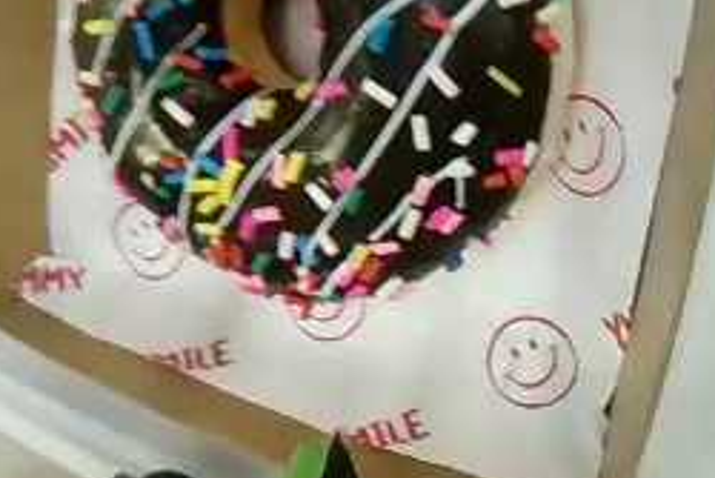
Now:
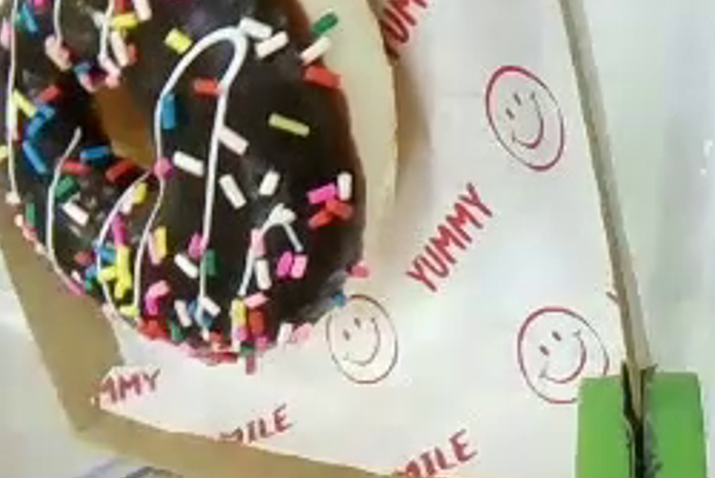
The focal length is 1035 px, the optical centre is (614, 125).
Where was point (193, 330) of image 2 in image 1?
moved
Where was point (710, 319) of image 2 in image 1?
out of view
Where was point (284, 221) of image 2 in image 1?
moved
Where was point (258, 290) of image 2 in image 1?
moved
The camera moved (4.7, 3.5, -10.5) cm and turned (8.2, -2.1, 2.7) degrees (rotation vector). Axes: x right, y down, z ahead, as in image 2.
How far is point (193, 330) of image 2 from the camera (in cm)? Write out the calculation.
Same point in image 1: it moved, so can't triangulate
Depth by eye ≈ 16.0 cm
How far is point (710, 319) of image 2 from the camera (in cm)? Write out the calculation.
Same point in image 1: out of view, so can't triangulate
Depth by eye ≈ 25.9 cm
